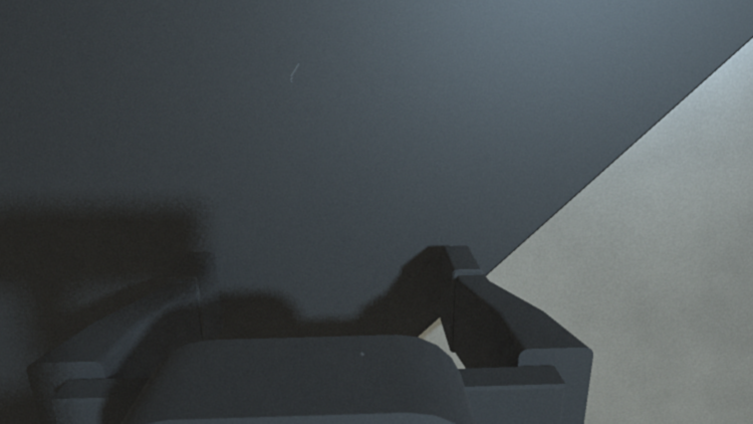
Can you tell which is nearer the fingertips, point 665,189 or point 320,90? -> Point 320,90
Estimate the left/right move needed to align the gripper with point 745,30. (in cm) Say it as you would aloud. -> Twelve centimetres right
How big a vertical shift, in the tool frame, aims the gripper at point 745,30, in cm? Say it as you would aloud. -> Eight centimetres up
